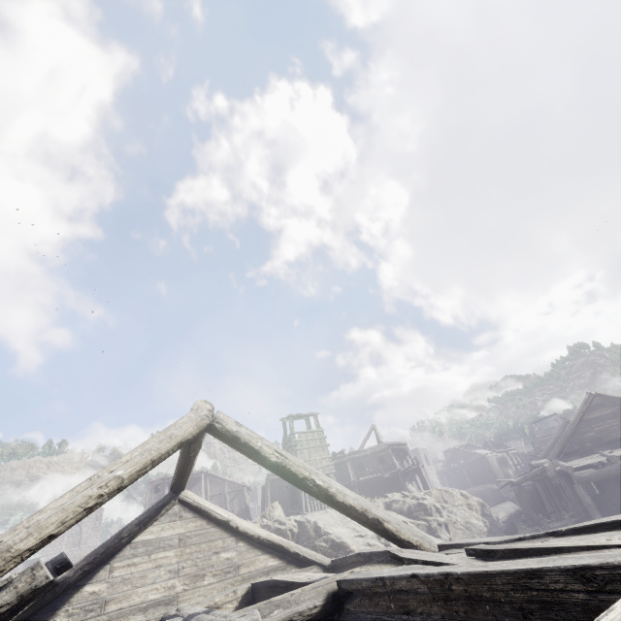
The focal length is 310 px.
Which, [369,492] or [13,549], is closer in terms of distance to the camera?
[13,549]

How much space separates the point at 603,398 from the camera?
1995 centimetres

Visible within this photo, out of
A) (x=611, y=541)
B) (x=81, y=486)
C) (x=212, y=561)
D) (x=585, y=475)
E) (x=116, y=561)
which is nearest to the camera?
(x=611, y=541)

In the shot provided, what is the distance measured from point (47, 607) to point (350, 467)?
32.1 meters

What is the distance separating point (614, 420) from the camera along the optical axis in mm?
19266

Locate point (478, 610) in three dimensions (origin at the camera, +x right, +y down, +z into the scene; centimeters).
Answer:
(174, 310, 321)

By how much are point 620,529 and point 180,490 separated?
9.29 meters

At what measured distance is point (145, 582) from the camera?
7.36 m

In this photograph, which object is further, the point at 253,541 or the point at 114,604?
the point at 253,541

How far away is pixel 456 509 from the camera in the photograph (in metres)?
23.4

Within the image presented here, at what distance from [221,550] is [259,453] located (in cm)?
491

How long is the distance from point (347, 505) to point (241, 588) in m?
4.71

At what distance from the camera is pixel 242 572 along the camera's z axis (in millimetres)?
8289

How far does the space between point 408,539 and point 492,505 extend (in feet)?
160

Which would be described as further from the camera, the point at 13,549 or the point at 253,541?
the point at 253,541

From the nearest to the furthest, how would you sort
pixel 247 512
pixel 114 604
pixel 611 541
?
pixel 611 541, pixel 114 604, pixel 247 512

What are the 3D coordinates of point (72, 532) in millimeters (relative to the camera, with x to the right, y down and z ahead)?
(-35003, 32579, 45625)

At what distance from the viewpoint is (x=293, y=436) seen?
2864 centimetres

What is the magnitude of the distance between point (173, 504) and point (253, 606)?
4.99 metres

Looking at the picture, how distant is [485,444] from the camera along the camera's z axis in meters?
71.9

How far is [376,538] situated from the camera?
17734 mm

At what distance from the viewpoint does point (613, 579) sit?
8.00 feet

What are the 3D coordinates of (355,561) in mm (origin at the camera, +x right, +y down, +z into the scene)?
(1202, 6683, 8273)
